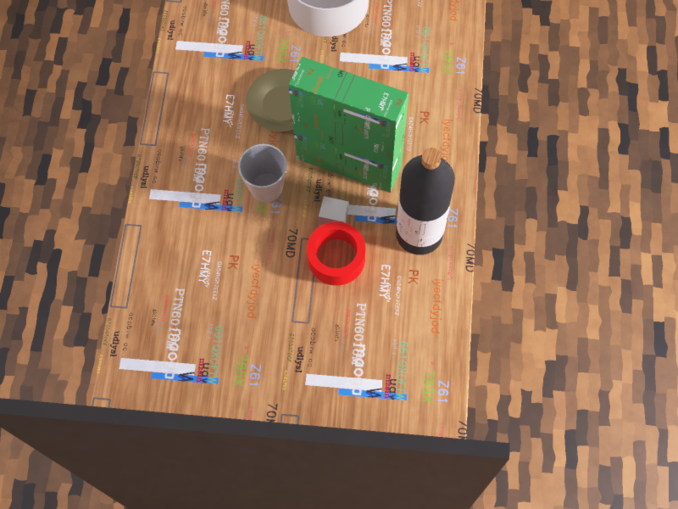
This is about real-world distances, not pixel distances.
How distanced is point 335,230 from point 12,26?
1646 mm

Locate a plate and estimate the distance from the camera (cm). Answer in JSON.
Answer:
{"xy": [271, 100], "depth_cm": 197.2}

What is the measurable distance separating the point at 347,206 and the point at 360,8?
0.420 meters

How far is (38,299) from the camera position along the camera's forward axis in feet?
8.784

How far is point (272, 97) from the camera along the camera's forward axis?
1.974m

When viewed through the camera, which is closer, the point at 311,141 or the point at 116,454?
the point at 116,454

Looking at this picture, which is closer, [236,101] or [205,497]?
[205,497]

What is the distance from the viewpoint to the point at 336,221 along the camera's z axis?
71.93 inches

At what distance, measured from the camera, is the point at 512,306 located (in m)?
2.652

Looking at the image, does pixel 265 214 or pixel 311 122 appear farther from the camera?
pixel 265 214

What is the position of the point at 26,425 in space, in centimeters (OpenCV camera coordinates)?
(-41.6, 22.8, 133.9)

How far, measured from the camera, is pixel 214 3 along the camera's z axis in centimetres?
206.2

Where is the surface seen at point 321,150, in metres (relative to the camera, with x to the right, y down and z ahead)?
(-0.032, -0.191, 1.851)

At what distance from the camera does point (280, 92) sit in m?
1.979

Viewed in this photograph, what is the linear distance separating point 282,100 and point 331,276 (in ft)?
1.309

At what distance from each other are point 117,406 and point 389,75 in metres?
0.824

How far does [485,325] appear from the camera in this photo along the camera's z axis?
2634 millimetres

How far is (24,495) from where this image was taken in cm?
248.8
